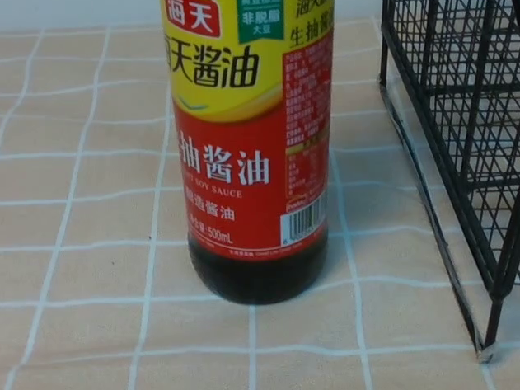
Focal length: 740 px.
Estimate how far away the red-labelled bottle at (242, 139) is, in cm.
28.9
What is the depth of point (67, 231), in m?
0.38
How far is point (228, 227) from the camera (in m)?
0.30
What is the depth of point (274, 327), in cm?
32.4
